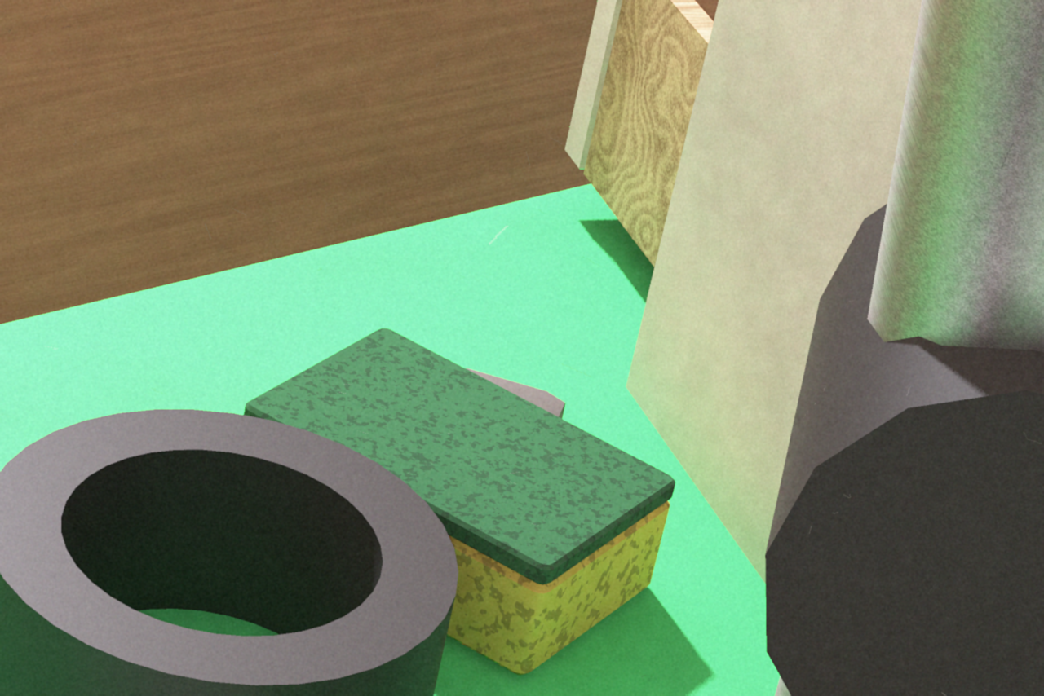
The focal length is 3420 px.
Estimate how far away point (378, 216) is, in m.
1.311
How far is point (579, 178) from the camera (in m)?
1.380
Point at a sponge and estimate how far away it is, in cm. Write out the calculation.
Location: (493, 490)
Edges: (255, 398), (634, 596)
Size in the image = sqrt((634 - 255)**2 + (596 - 398)**2) = 428 px
Physical size ~ 11.1 cm
Distance = focal length * physical size / size in the image = 3420 * 11.1 / 428 = 88.7 cm
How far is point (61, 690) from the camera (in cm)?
76.6
